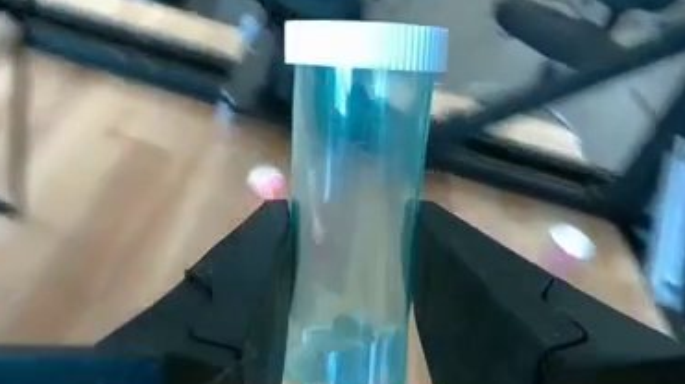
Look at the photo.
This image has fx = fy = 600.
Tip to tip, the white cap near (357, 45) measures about 25 mm.
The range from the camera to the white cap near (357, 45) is 87 mm.
